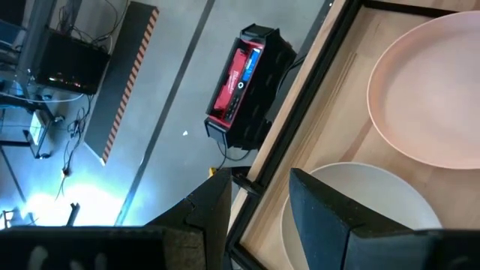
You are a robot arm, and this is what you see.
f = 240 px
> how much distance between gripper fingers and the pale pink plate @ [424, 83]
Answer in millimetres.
That's about 322 millimetres.
